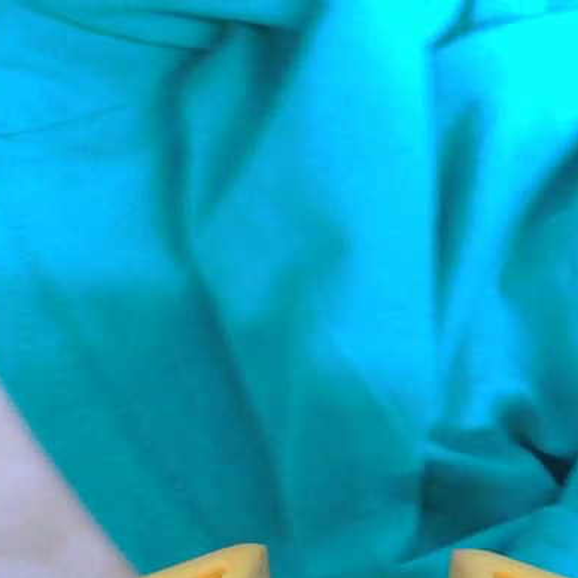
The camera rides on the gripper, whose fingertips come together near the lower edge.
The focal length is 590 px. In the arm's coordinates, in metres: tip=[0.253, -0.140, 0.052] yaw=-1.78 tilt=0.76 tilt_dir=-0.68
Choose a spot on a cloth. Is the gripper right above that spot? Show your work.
Cloth: pixel (367, 289)
Going straight down, the gripper lands at: (313, 560)
Offset right in the image: about 0.001 m
Offset up in the image: about 0.048 m
Image right, in the arm's axes = (cos(yaw), sin(yaw)) = (cos(-1.78), sin(-1.78)) = (-0.208, -0.978)
Image up, in the arm's axes = (-sin(yaw), cos(yaw)) = (0.978, -0.208)
Move = offset right * image right + offset up * image up = 0.001 * (-0.208, -0.978) + 0.048 * (0.978, -0.208) = (0.047, -0.011) m
New position = tip + move = (0.253, -0.140) + (0.047, -0.011) = (0.300, -0.151) m
Length of the move = sqrt(0.047^2 + (-0.011)^2) = 0.048 m
Lined up (within 0.02 m)? 0.048 >= 0.02, so no
